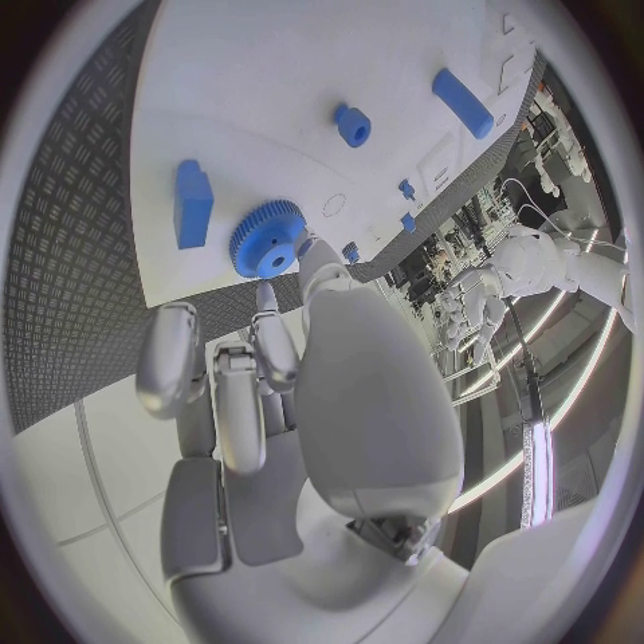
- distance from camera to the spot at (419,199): 0.237 metres
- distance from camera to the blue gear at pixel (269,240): 0.114 metres
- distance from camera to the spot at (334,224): 0.180 metres
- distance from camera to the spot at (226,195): 0.082 metres
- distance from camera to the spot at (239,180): 0.080 metres
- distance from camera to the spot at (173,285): 0.107 metres
